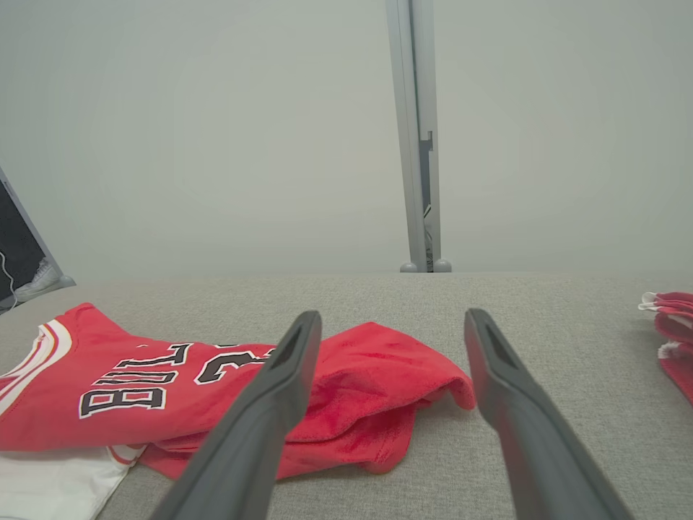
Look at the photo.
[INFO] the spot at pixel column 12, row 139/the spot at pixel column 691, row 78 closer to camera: The spot at pixel column 691, row 78
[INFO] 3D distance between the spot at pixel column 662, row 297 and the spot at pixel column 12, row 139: 1.250 m
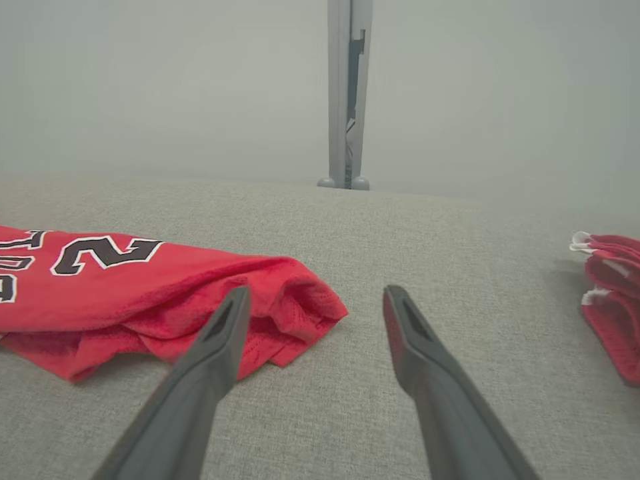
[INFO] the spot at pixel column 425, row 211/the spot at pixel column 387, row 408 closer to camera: The spot at pixel column 387, row 408
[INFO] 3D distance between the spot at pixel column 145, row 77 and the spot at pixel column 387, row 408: 0.748 m
